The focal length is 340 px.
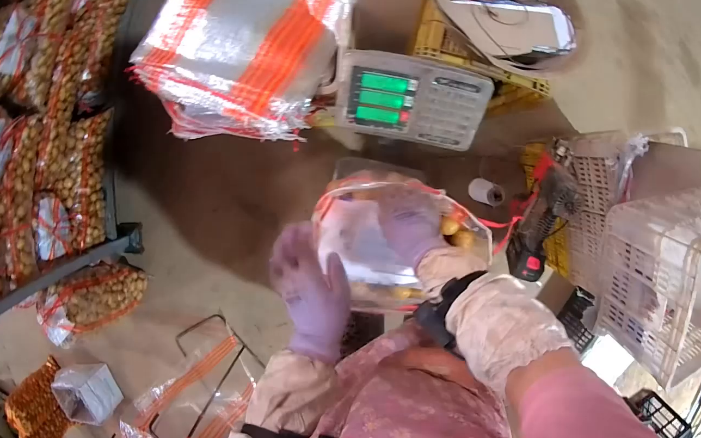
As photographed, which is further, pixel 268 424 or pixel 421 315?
pixel 421 315

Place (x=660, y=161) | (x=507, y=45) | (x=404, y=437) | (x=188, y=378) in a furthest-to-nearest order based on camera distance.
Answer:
(x=188, y=378) → (x=660, y=161) → (x=507, y=45) → (x=404, y=437)

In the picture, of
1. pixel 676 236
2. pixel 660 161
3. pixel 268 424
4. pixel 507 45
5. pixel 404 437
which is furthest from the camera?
pixel 660 161

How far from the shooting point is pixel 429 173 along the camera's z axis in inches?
46.45

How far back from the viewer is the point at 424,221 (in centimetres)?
49.1

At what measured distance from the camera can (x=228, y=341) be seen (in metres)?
1.25

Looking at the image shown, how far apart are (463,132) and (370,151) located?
69.1 cm

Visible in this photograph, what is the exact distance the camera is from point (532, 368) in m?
0.26

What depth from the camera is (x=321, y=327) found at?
39.7 cm

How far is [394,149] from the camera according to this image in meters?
1.19

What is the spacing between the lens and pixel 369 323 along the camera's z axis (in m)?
1.04

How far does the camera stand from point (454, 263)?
1.368ft

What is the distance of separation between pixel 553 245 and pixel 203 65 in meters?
1.24

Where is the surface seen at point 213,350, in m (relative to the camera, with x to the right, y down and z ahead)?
(-0.562, 0.495, 1.170)

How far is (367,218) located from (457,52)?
1.465 ft

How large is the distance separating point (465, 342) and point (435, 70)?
1.365 ft

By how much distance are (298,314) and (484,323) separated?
230 millimetres

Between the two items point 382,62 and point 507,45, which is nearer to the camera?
point 382,62

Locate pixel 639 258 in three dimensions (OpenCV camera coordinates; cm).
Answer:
(59.1, 6.6, 49.7)

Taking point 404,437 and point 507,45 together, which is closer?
point 404,437

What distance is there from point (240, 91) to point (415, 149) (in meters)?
0.74

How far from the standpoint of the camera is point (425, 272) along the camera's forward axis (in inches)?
17.36

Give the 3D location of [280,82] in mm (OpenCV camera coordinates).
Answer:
(-144, -267, 609)
